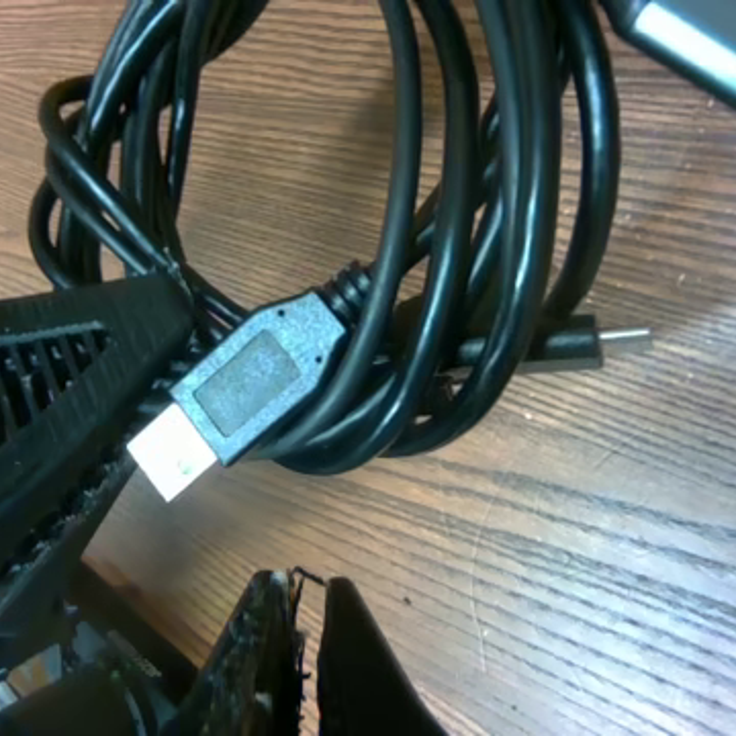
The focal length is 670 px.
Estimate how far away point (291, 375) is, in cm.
11.7
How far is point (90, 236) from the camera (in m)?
0.141
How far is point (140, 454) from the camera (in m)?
0.121
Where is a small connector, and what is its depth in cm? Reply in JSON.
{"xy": [244, 389], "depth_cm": 11.6}
